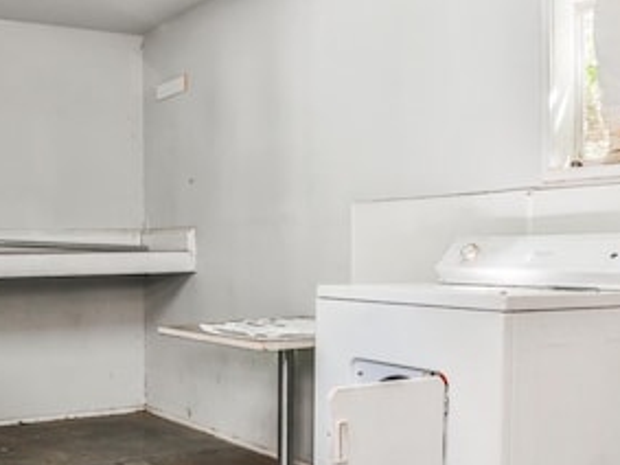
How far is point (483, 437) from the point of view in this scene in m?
2.09

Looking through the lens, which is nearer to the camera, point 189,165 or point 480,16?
point 480,16

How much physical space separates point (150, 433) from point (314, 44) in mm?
2337

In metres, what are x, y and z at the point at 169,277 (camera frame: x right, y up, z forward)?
(-0.90, -0.29, 4.88)

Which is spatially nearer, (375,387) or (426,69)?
(375,387)

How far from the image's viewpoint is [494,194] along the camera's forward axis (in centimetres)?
295

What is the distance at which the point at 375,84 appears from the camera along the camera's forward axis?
3.47 meters

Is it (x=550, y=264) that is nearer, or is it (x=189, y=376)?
(x=550, y=264)

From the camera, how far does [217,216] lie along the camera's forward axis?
4413 millimetres

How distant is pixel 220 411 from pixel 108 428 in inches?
29.2

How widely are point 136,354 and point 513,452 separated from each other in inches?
136

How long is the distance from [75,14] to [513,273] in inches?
127

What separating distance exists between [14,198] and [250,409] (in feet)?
6.49

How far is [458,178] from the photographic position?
3.09 metres

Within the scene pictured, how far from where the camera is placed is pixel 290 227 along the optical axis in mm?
3905

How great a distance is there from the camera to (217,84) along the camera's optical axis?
14.5ft

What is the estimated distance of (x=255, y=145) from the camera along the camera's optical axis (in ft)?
13.5

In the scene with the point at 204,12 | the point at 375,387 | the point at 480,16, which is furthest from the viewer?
the point at 204,12

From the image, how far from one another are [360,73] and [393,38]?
0.72ft

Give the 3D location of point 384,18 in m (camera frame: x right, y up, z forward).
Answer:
(0.29, 0.89, 3.43)

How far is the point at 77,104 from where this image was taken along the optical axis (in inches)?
192

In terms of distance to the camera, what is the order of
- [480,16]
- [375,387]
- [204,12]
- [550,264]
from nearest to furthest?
[375,387] → [550,264] → [480,16] → [204,12]

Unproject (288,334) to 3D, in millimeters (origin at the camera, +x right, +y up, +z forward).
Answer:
(-89, -389, 2962)
